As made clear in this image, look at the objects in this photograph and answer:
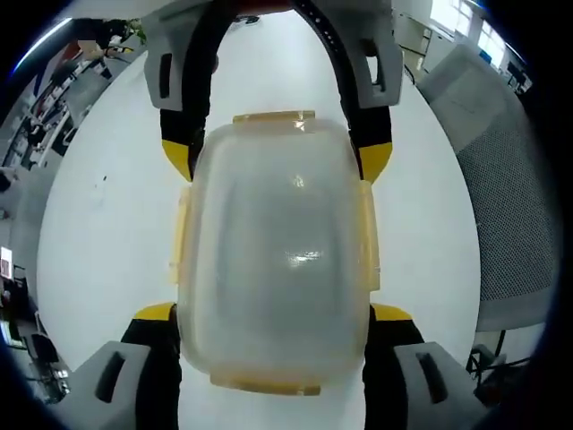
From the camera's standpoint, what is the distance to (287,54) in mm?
281

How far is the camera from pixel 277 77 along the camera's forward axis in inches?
9.80

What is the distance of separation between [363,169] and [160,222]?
0.688 ft

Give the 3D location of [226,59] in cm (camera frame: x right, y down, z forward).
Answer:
(-12.2, -35.1, 30.2)

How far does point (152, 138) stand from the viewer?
240 millimetres

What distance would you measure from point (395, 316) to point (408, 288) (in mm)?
81

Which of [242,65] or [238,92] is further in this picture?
[242,65]

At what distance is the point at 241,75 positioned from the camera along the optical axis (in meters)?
0.264

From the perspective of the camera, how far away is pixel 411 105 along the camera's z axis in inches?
8.32

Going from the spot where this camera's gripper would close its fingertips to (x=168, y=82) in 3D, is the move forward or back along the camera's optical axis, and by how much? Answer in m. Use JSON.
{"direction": "back", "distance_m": 0.058}

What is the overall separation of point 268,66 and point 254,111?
140mm

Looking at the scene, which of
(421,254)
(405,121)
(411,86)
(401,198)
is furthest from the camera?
(411,86)

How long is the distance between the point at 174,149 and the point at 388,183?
0.638ft

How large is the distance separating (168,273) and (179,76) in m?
0.178

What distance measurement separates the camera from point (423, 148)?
18.4 cm

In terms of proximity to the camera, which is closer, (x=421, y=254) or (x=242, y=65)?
(x=421, y=254)

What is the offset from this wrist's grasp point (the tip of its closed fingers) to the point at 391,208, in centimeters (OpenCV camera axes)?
(11.3, -5.9, 4.1)

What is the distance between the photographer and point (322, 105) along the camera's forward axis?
0.217m

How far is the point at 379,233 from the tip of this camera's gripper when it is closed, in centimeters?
10.6

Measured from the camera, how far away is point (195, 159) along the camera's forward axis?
4.69 inches

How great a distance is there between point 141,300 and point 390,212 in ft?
0.950

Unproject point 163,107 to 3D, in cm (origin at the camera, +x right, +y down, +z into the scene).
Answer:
(-6.6, -6.1, 7.8)

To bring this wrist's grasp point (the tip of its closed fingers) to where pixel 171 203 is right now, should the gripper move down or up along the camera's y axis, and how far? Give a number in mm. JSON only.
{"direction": "up", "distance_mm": 66}

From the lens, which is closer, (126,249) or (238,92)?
(126,249)

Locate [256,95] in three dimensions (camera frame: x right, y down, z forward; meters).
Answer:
(-0.035, -0.178, 0.237)

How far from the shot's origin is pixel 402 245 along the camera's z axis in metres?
0.153

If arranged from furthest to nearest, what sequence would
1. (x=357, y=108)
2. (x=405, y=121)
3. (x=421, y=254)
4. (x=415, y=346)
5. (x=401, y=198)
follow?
(x=405, y=121) → (x=401, y=198) → (x=421, y=254) → (x=357, y=108) → (x=415, y=346)
